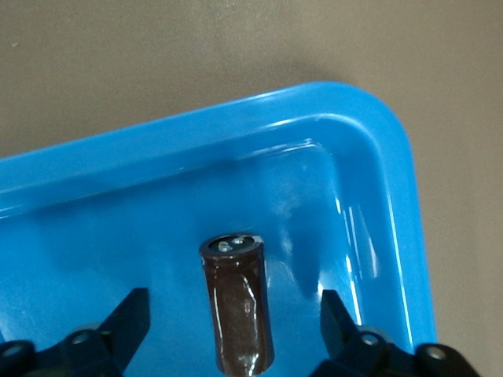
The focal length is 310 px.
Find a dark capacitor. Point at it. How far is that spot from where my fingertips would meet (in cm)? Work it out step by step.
Where the fingertips would meet: pixel (234, 307), depth ≈ 16.4 cm
Dark capacitor: pixel (236, 304), depth ≈ 13.3 cm
Ahead = object depth - fingertip depth = 13.3 - 16.4 = -3.1 cm
Right of the fingertips ≈ 0.3 cm
Down from the fingertips ≈ -1.3 cm
Straight-line distance = √(ahead² + right² + down²) = √((-3.1)² + 0.3² + (-1.3)²) = 3.4 cm
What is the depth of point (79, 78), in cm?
14.2
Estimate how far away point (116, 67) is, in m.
0.141
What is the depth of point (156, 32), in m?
0.139
